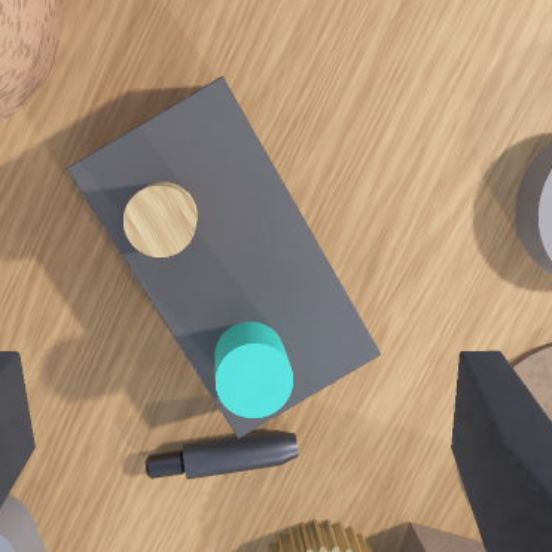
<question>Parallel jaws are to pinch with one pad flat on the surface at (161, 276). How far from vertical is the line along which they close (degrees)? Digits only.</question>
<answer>0</answer>
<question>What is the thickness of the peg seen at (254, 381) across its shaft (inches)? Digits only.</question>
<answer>1</answer>
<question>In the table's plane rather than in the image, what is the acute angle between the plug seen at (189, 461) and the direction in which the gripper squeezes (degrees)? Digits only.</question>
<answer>6</answer>
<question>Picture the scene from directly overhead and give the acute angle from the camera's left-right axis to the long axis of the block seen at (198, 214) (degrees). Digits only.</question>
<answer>60</answer>
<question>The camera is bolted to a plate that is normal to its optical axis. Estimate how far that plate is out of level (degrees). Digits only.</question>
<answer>11</answer>
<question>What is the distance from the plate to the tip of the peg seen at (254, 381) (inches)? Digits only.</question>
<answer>1</answer>
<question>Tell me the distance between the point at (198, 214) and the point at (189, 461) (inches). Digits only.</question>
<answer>4</answer>
